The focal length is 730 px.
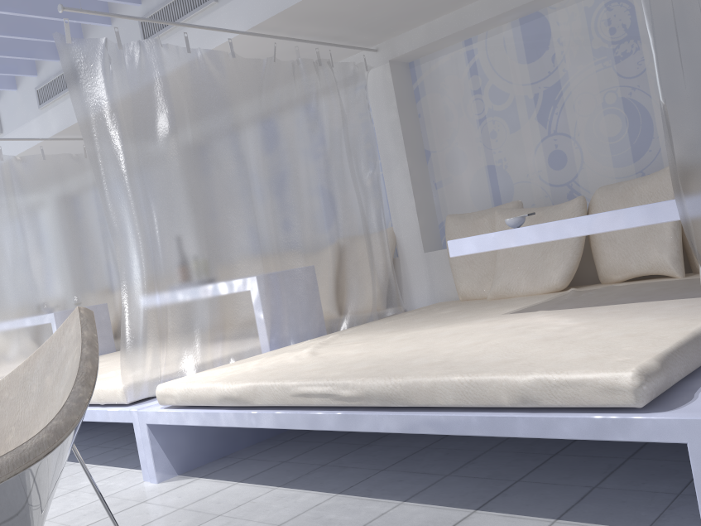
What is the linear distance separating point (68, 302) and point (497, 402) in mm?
4017

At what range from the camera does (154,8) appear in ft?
13.8

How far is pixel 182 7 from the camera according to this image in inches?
160

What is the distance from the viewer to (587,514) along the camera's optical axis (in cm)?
188

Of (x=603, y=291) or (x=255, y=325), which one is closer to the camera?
(x=603, y=291)

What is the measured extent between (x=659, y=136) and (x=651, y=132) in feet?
0.13

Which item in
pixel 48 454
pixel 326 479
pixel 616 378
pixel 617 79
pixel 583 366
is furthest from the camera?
pixel 617 79

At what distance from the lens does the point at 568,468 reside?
2.26m

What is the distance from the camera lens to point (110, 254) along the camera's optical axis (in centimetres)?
542

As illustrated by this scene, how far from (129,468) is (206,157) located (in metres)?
1.46

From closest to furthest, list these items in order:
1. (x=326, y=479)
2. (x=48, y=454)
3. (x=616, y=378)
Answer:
(x=48, y=454) < (x=616, y=378) < (x=326, y=479)

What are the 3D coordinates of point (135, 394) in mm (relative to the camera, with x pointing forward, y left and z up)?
(3049, 896, -548)

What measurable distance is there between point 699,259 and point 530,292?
215 cm

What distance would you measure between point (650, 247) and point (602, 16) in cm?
126

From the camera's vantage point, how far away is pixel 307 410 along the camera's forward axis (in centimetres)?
235

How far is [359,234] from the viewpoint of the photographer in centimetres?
411

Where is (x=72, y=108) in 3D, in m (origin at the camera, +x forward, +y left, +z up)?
(5.01, 1.91, 1.06)

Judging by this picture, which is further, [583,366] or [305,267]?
[305,267]

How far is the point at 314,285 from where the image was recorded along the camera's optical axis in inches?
150

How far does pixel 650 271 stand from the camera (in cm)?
333

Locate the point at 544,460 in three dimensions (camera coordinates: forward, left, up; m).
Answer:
(2.38, -0.63, -0.63)

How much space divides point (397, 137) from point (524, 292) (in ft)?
4.33
